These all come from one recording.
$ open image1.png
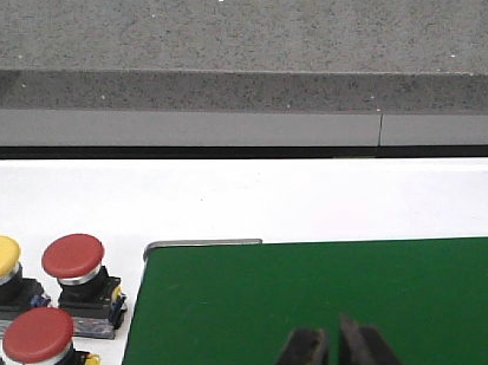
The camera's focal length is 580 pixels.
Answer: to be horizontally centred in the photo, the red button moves right.
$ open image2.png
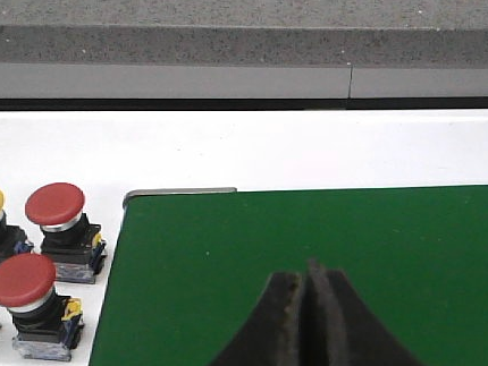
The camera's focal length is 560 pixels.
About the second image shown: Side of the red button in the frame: left.
